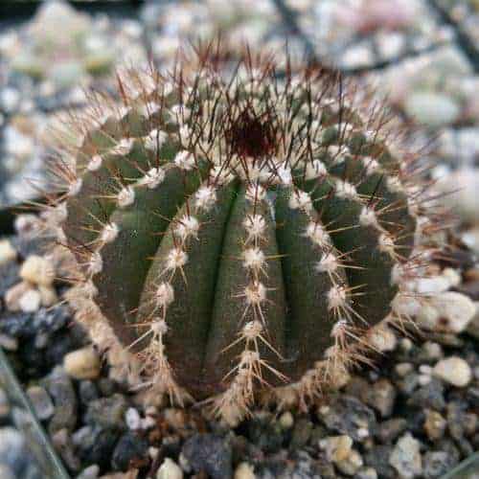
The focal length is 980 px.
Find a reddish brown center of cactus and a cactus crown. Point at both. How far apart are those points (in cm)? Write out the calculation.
Reddish brown center of cactus: pixel (252, 136), depth: about 14.3 cm
Cactus crown: pixel (237, 230), depth: about 13.8 cm
Gap in the image plane: about 1.4 cm
Depth gap = 14.3 - 13.8 = 0.5 cm
Total distance = sqrt(gap in the image plane^2 + depth gap^2) = sqrt(1.4^2 + 0.5^2) = 1.5 cm
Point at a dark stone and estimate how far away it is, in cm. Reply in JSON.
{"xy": [61, 402], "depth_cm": 16.7}
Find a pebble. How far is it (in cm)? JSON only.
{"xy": [453, 371], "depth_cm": 17.3}
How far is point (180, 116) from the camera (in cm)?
14.9
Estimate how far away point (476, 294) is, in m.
0.188
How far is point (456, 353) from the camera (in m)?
0.179
